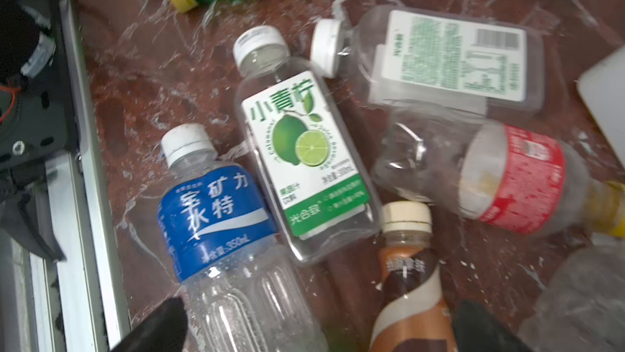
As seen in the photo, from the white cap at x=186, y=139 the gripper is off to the right.
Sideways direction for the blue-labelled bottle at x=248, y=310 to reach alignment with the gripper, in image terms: right.
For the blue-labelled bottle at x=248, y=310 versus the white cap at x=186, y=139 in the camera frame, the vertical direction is down.
